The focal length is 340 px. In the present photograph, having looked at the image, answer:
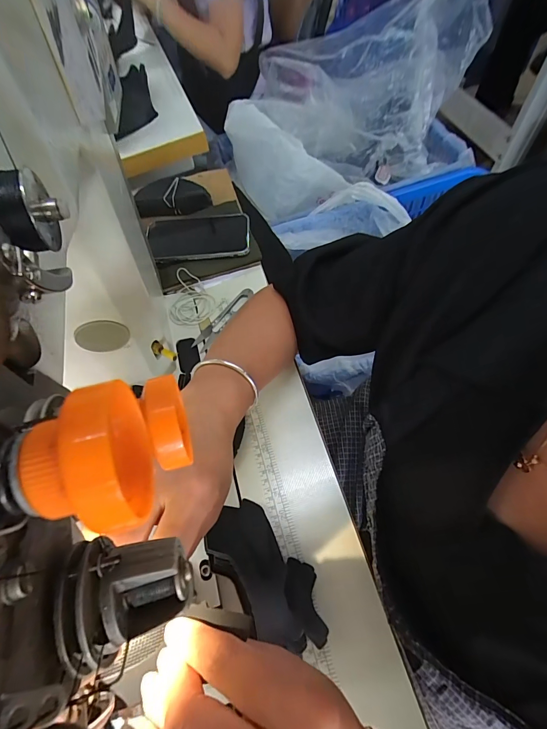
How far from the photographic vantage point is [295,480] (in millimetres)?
390

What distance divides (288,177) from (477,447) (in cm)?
76.0

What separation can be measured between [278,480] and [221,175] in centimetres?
54.7

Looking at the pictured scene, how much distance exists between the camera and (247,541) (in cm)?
34.2

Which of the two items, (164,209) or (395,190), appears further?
(395,190)

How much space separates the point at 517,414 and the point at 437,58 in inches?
40.22

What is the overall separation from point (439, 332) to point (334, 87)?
89.1 cm

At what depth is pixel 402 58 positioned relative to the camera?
76.5cm

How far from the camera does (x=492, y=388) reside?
0.706ft

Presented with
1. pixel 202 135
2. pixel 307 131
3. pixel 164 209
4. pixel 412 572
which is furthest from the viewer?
pixel 307 131

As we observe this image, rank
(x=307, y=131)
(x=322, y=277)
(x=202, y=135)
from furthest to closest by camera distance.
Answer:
(x=307, y=131), (x=202, y=135), (x=322, y=277)

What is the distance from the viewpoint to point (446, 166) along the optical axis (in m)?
0.838

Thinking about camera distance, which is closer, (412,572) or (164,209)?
(412,572)

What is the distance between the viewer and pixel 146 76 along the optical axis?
0.738m

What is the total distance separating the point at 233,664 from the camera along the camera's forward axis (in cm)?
14.9

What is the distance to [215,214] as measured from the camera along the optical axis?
55.0 cm

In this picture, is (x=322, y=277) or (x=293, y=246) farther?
(x=293, y=246)

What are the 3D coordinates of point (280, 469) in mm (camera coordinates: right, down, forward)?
(8, 121, 397)

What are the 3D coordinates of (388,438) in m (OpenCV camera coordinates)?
(0.097, 0.063, 0.291)

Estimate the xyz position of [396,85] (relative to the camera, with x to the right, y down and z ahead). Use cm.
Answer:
(28.4, -64.3, 79.3)

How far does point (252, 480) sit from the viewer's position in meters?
0.393

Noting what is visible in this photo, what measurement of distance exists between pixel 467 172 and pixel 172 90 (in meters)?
0.721

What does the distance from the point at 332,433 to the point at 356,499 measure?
104 mm
